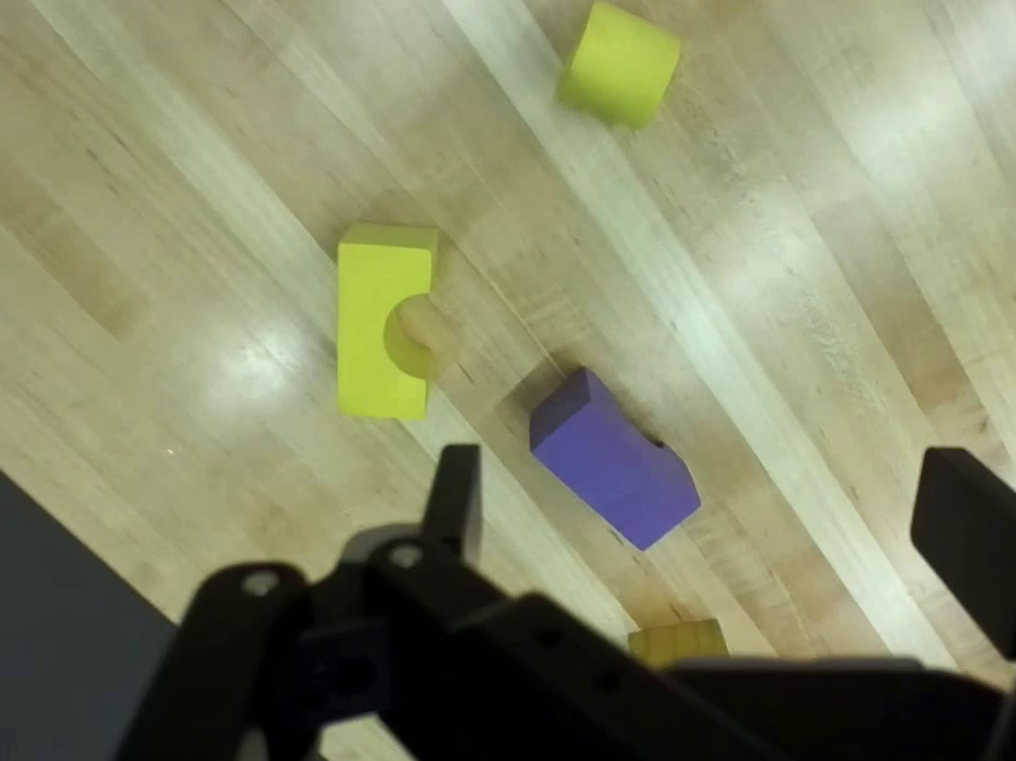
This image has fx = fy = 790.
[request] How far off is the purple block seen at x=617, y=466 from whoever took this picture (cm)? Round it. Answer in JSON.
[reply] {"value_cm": 35}
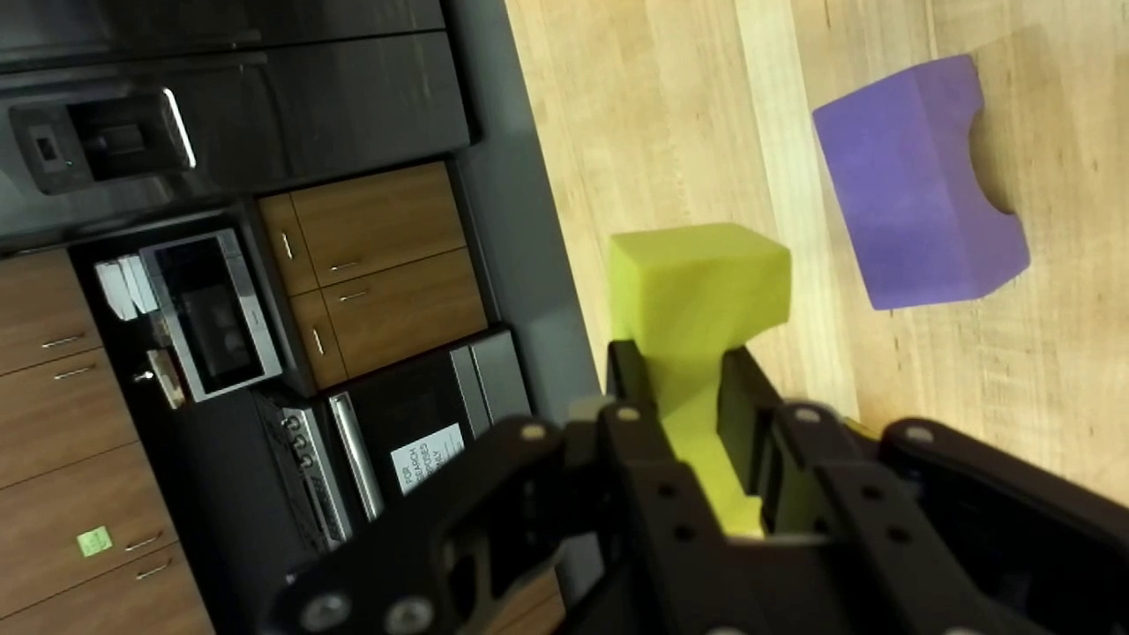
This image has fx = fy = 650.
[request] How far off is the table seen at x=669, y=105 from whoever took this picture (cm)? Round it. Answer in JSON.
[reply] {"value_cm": 34}
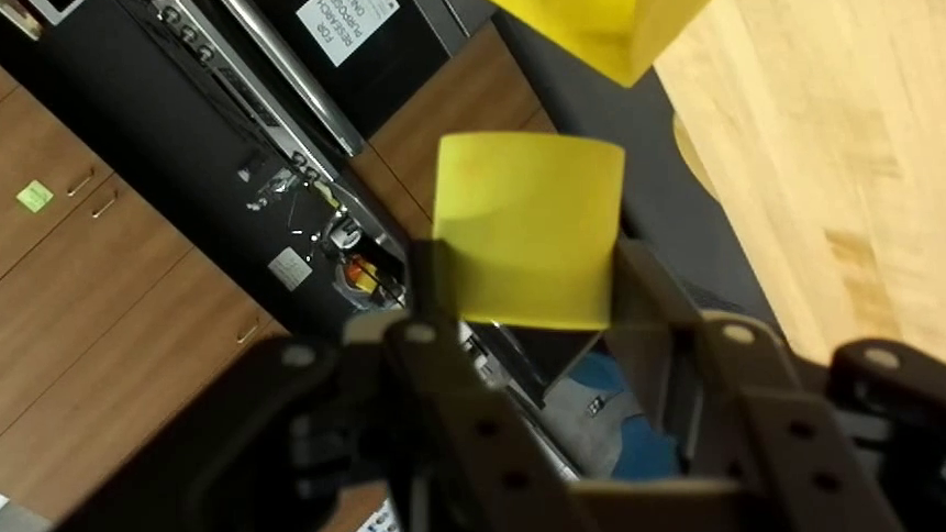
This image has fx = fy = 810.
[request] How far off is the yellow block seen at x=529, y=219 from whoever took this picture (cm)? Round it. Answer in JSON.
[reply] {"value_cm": 15}
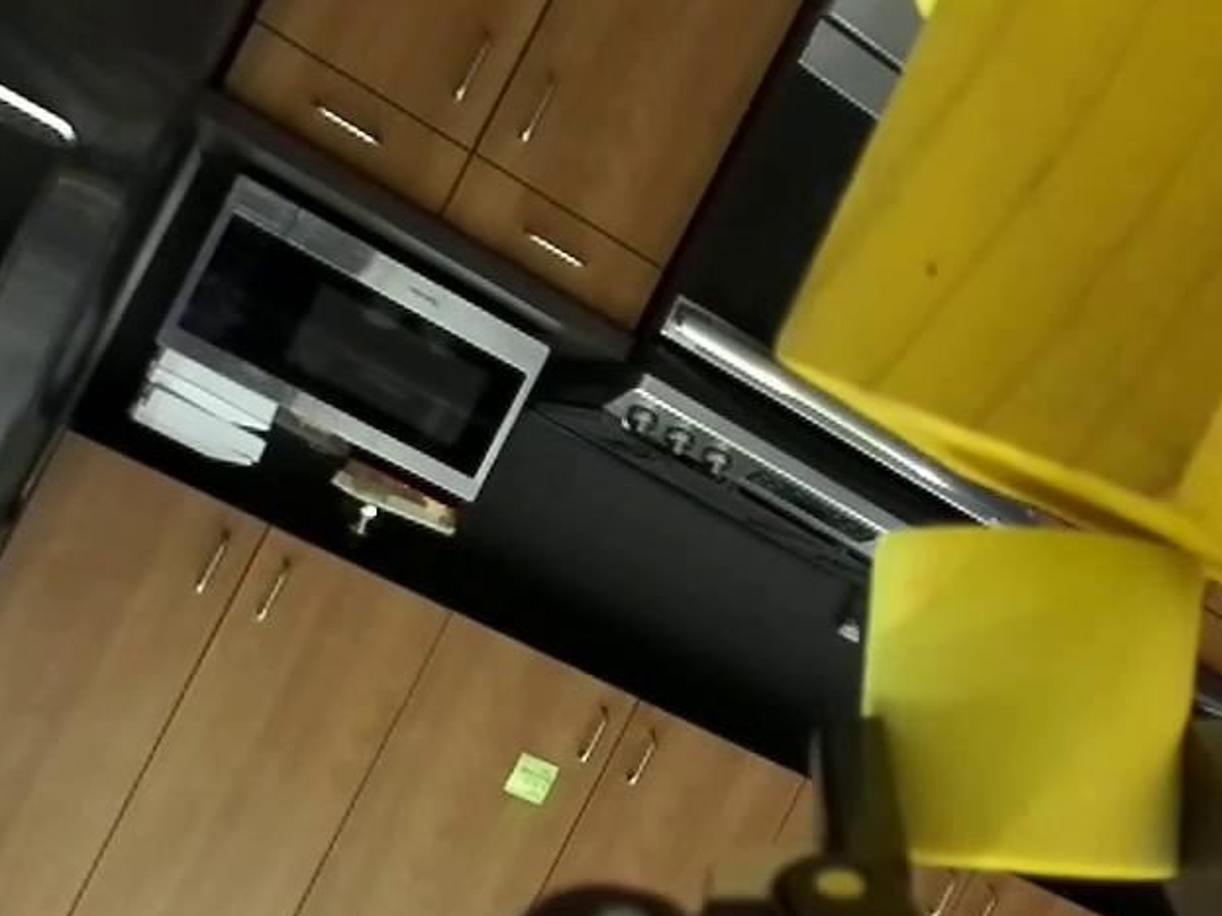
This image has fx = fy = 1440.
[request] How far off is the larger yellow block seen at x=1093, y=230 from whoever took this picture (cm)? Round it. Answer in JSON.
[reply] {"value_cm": 14}
